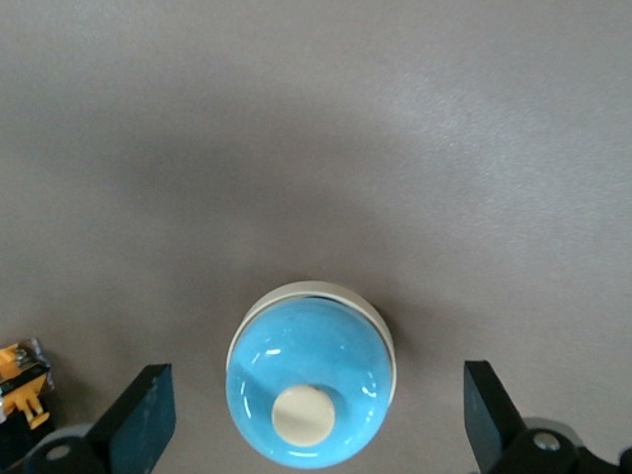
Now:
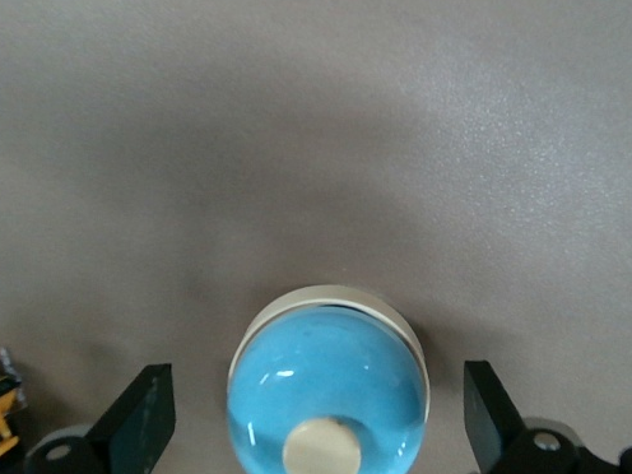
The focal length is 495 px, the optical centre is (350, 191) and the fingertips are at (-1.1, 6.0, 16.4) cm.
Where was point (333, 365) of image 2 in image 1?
[313, 345]
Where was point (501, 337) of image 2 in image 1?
[457, 323]
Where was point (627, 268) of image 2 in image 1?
[560, 263]
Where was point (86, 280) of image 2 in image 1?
[106, 280]
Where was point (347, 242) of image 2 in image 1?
[326, 244]
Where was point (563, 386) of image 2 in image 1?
[510, 365]
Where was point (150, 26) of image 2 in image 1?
[161, 66]
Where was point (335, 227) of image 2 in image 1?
[316, 232]
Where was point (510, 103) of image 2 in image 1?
[459, 128]
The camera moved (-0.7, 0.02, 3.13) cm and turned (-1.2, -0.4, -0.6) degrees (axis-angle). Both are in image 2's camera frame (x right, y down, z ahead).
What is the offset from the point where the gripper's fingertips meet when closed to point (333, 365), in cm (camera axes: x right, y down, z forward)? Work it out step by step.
In image 1: (313, 345)
Lens distortion: small
Without the rotation = (313, 345) rotated by (1.2, 0.4, 0.6) degrees = (315, 333)
Disparity in y = 333 − 365 = -32 px
Pixels from centre = 333 − 191 = 142 px
Depth = (focal length × move down − pixels from centre × move ahead) ÷ disparity = (495 × 0.02 − 142 × 3.13) ÷ (-32) = (9.9 − 444.46) ÷ (-32) = -434.56 ÷ (-32) = 13.6 cm
Right of the camera = (x − centre x) × depth ÷ focal length = (333 − 350) × 13.6 ÷ 495 = -0.5 cm
Down from the camera = (y − centre y) × depth ÷ focal length = (365 − 191) × 13.6 ÷ 495 = 4.8 cm
Offset = (right, down, depth) − fingertips = (-0.5, 4.8, 13.6) − (-1.1, 6.0, 16.4) = (0.6, -1.2, -2.8) cm
Between the fingers? maybe
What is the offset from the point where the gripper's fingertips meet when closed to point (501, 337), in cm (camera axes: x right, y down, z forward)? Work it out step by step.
In image 1: (457, 323)
Lens distortion: small
Without the rotation = (457, 323) rotated by (1.2, 0.4, 0.6) degrees = (459, 313)
Disparity in x = 459 − 501 = -42 px
Pixels from centre = 459 − 350 = 109 px
Depth = (focal length × move right − pixels from centre × move ahead) ÷ disparity = (495 × (-0.7) − 109 × 3.13) ÷ (-42) = (-346.5 − 341.17) ÷ (-42) = -687.67 ÷ (-42) = 16.4 cm
Right of the camera = (x − centre x) × depth ÷ focal length = (501 − 350) × 16.4 ÷ 495 = 5.0 cm
Down from the camera = (y − centre y) × depth ÷ focal length = (337 − 191) × 16.4 ÷ 495 = 4.8 cm
Offset = (right, down, depth) − fingertips = (5.0, 4.8, 16.4) − (-1.1, 6.0, 16.4) = (6.1, -1.2, 0.0) cm
Between the fingers? no
